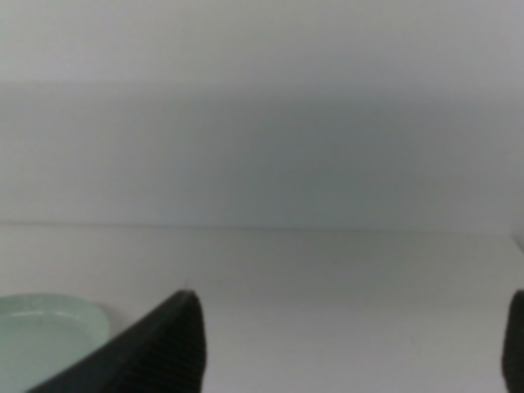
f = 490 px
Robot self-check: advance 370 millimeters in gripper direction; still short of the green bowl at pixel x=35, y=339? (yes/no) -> no
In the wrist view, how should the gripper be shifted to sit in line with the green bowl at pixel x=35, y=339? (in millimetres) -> 264 millimeters to the left, 195 millimeters down
